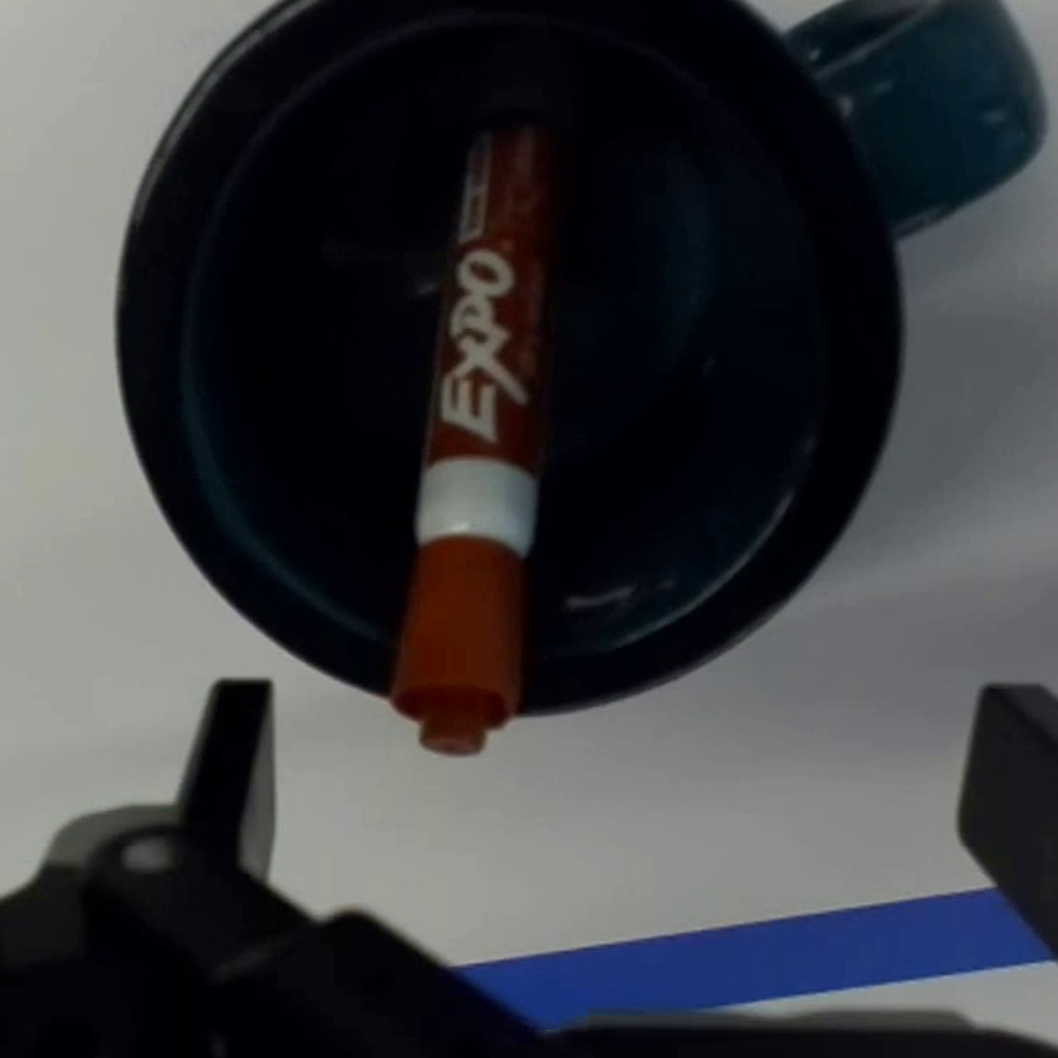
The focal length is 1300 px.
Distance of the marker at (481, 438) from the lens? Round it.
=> Somewhere near 19 cm.
